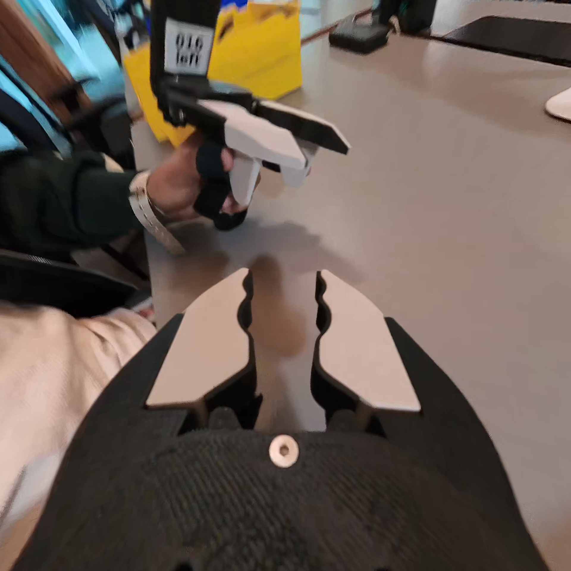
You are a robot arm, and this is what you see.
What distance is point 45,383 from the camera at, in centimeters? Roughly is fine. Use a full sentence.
Seen from the camera, point 45,383 lies at a depth of 19 cm.
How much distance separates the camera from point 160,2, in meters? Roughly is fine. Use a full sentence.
The estimated depth of point 160,2 from the camera is 0.16 m.
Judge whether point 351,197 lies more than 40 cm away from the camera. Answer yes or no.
no
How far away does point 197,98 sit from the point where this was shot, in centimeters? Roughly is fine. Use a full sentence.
Point 197,98 appears at a camera distance of 17 cm.
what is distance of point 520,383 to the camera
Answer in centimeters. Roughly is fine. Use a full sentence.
The estimated depth of point 520,383 from the camera is 15 cm.
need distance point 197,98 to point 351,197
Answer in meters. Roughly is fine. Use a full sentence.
The distance separating point 197,98 and point 351,197 is roughly 0.17 m.
